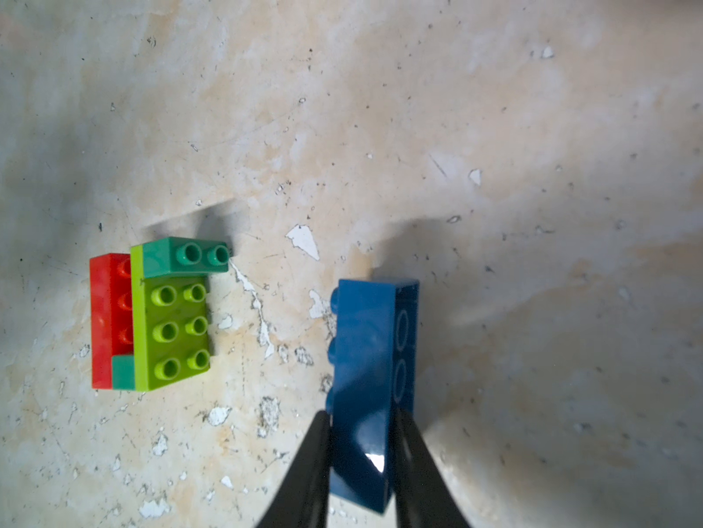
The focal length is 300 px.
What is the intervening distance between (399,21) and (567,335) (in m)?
0.13

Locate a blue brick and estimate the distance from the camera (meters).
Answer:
(368, 348), 0.087 meters

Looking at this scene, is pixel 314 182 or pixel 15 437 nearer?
pixel 314 182

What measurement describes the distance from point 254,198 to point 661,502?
18.0 cm

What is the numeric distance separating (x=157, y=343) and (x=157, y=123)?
131mm

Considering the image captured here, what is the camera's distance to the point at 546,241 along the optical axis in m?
0.10

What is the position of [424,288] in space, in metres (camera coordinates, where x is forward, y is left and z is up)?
(0.113, -0.028, -0.009)

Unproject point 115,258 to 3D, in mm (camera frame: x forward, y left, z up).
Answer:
(150, 119, 3)

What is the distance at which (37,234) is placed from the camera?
260mm

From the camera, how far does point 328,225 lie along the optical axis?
132 millimetres

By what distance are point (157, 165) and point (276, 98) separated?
0.318ft

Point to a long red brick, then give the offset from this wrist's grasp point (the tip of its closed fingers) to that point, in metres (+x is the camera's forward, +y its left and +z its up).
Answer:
(104, 320), offset (0.051, 0.124, 0.023)

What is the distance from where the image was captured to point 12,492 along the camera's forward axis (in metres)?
0.27

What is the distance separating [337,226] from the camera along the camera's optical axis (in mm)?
130

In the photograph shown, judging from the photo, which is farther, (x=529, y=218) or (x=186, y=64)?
(x=186, y=64)

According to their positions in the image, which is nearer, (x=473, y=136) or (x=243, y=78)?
(x=473, y=136)

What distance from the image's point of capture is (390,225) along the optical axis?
0.390 feet

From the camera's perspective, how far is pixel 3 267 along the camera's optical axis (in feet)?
0.95

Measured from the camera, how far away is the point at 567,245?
94 mm
